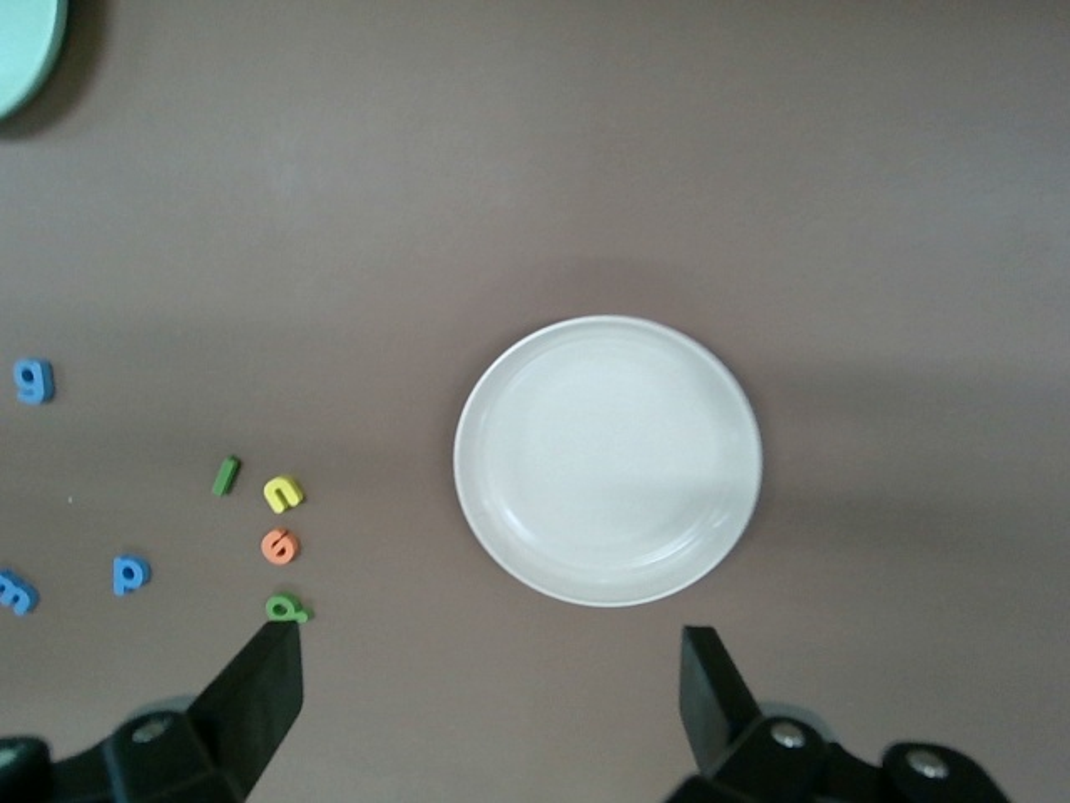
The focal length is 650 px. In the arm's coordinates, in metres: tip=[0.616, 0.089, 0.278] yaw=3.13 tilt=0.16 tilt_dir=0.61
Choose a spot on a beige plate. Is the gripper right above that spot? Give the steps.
Beige plate: pixel (611, 460)
Going straight down, the gripper lands at: (572, 407)
Offset right in the image ≈ 0.025 m
Offset up in the image ≈ -0.037 m
Image right, in the arm's axes = (cos(yaw), sin(yaw)) = (cos(3.13), sin(3.13)) = (-1.000, 0.012)
Image up, in the arm's axes = (-sin(yaw), cos(yaw)) = (-0.012, -1.000)
Move = offset right × image right + offset up × image up = 0.025 × (-1.000, 0.012) + (-0.037) × (-0.012, -1.000) = (-0.025, 0.037) m
Goal = tip + move = (0.616, 0.089) + (-0.025, 0.037) = (0.591, 0.126) m
Distance to move = √((-0.025)² + 0.037²) = 0.045 m
Lined up (within 0.02 m)? 0.045 ≥ 0.02, so no
